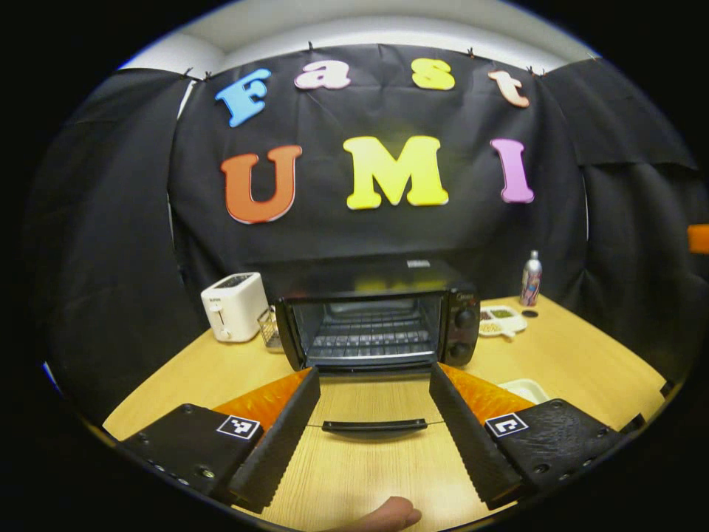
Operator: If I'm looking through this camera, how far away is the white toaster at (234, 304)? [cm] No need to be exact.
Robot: 51 cm
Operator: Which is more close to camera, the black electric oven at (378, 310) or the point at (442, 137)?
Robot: the black electric oven at (378, 310)
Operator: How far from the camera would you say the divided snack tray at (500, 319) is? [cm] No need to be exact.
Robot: 48 cm
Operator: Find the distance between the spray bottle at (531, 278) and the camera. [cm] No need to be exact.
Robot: 52 cm
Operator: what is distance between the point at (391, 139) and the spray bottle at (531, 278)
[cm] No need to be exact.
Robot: 66 cm
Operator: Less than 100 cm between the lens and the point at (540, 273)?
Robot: yes
